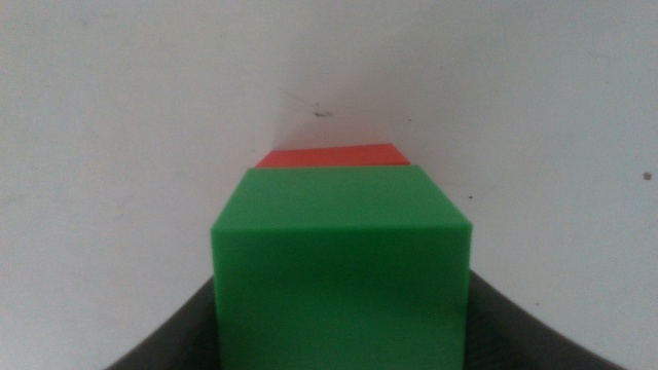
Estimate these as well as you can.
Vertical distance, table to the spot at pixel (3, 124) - 0 inches.
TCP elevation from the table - 3 inches.
